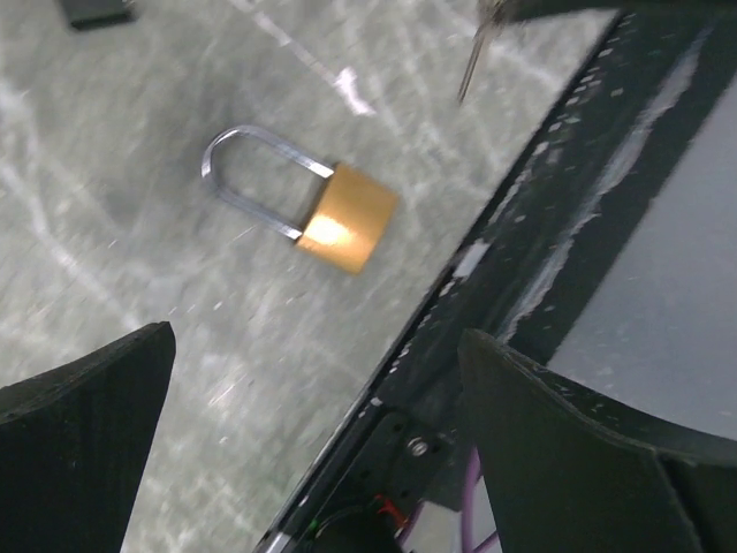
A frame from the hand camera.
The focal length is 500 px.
Query: Jaw opening for the padlock at (339, 236)? Report lengths in centimeters. Tell me briefly.
Result: Maybe 4.7 cm.
Query: Please tell me the depth of the padlock at (339, 236) as seen from the camera. Report lengths in centimeters. Answer in a sentence.
Result: It's about 29.8 cm away.
Query: How long is the padlock at (339, 236) in actual size? Report lengths in centimeters. Tell me briefly.
Result: 11.4 cm.
